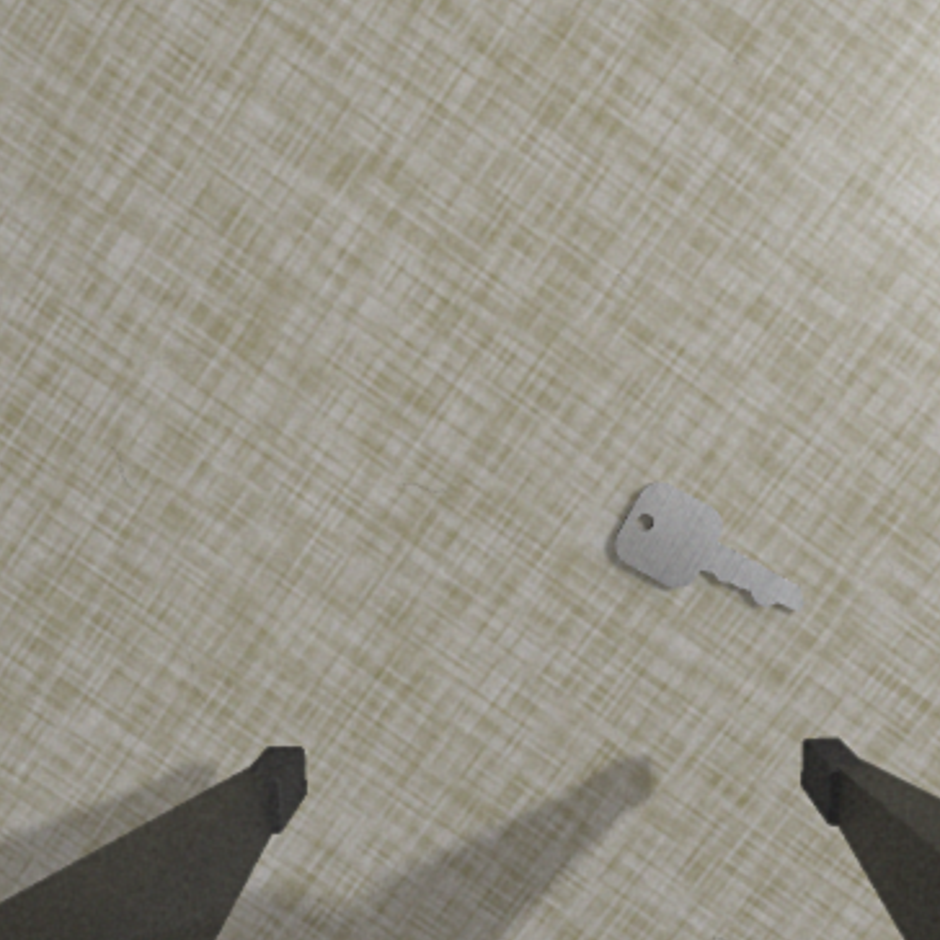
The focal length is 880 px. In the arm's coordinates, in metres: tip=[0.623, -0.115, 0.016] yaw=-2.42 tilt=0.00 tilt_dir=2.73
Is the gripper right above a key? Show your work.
Key: pixel (693, 548)
Spot straight below the gripper: (551, 700)
Gap right in the picture ≈ 0.033 m
Gap up in the picture ≈ 0.038 m
Picture right, in the arm's axes = (cos(yaw), sin(yaw)) = (cos(-2.42), sin(-2.42)) = (-0.751, -0.661)
Picture up, in the arm's axes = (-sin(yaw), cos(yaw)) = (0.661, -0.751)
Move = gap right * picture right + gap up * picture up = 0.033 * (-0.751, -0.661) + 0.038 * (0.661, -0.751) = (0.000, -0.050) m
Target = tip + move = (0.623, -0.115) + (0.000, -0.050) = (0.623, -0.165) m
Distance to move = sqrt(0.000^2 + (-0.050)^2) = 0.050 m
Lined up (within 0.02 m)? 0.050 >= 0.02, so no
